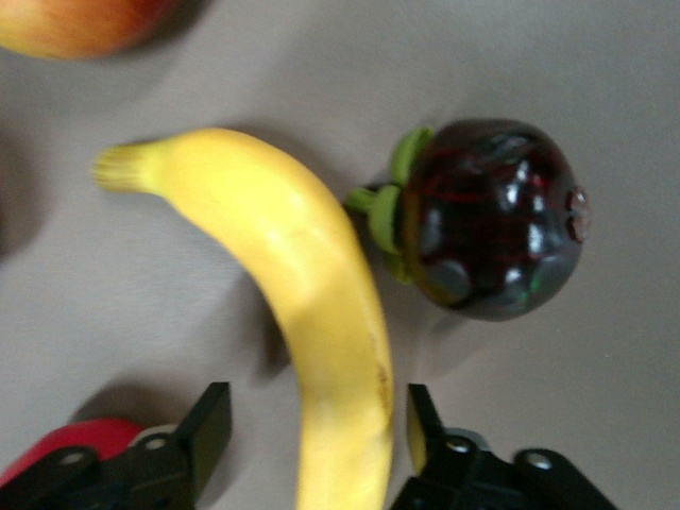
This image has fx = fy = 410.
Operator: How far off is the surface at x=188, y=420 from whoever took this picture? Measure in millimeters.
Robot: 127
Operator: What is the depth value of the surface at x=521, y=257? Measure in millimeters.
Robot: 109
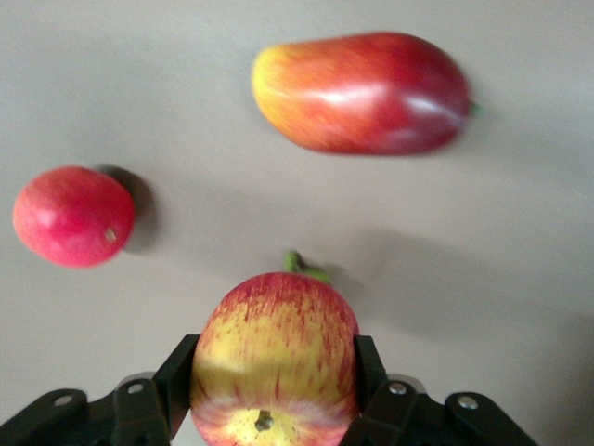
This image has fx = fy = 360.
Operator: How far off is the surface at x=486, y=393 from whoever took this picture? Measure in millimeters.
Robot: 277
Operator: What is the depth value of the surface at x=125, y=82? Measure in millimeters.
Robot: 268
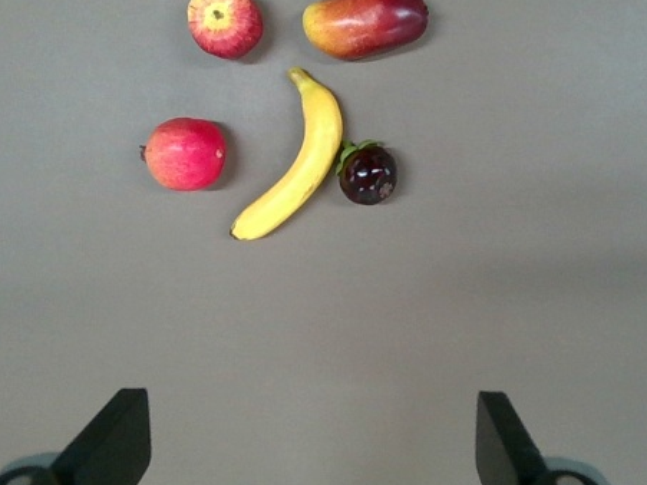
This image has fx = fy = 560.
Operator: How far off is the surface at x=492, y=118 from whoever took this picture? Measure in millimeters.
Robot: 567
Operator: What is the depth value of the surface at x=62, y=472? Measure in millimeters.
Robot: 119
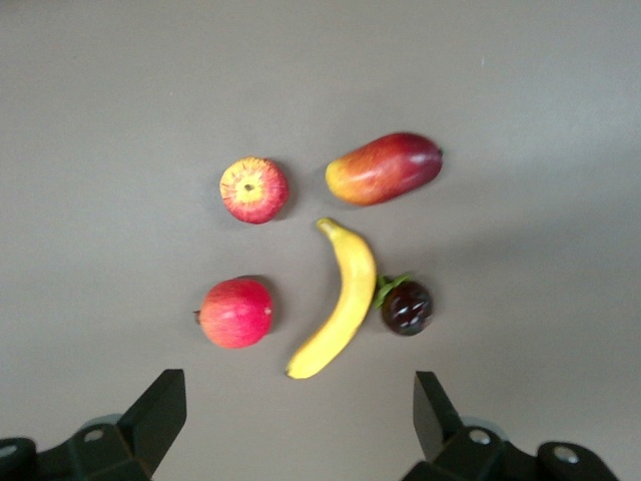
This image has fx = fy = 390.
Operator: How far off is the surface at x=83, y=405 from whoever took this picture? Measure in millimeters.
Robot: 506
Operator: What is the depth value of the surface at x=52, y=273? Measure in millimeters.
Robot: 483
